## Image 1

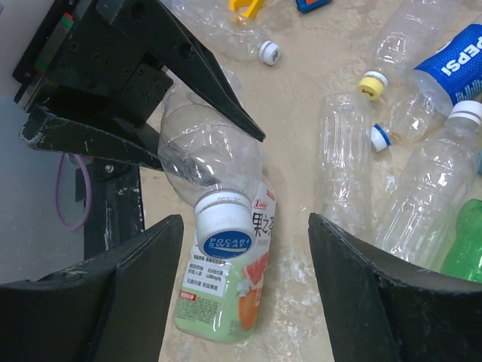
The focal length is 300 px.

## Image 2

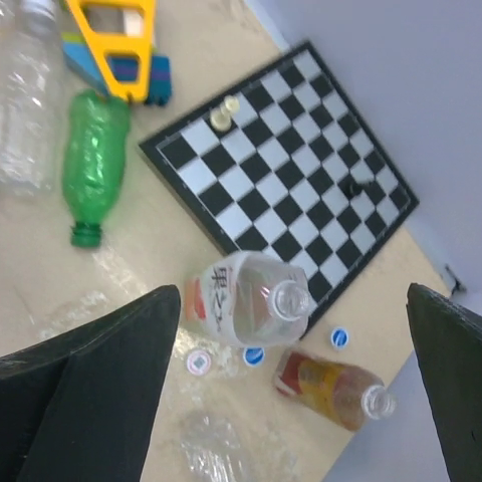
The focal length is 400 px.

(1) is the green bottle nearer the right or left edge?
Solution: left
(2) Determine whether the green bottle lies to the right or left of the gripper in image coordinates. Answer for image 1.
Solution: right
